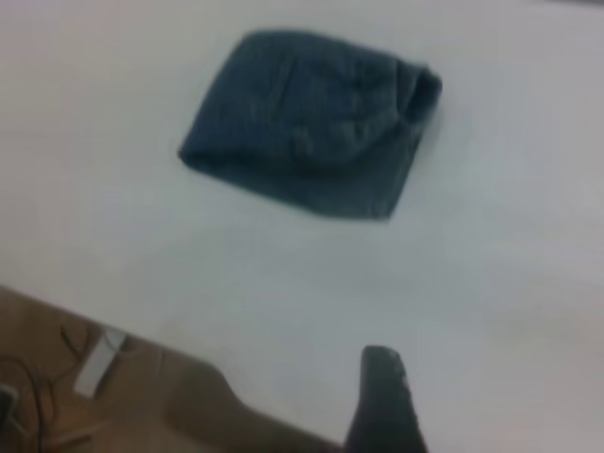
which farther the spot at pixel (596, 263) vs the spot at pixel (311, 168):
spot at pixel (311, 168)
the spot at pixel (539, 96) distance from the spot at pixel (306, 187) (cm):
28.7
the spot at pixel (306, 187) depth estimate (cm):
63.1
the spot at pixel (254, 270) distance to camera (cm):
59.0
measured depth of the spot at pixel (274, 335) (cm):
55.1
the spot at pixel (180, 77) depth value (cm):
76.4
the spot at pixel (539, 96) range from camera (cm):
66.0
